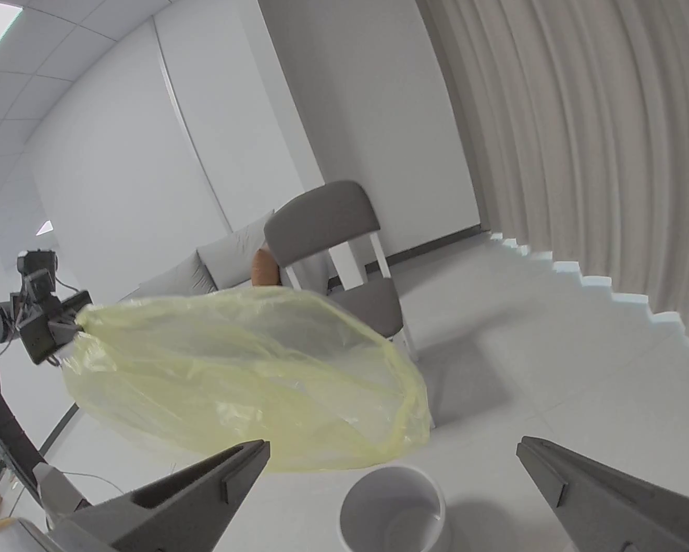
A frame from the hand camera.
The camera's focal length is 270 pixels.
Is the surface at (341,224) less than 0.6 m from the camera? True or false?

false

How far is the surface at (357,277) located from the surface at (511,225)? No need to be exact. Reply in plain English.

Estimated: 1.2 m.

What is the depth separation between the surface at (491,338) and the surface at (511,225), the farther of the two? No need to be exact. Reply in plain English.

It's 0.7 m farther away.

Please compute the straight-line distance between the surface at (341,224) and the surface at (538,179). No need to be exact. Reply in plain English.

They're about 1.2 m apart.

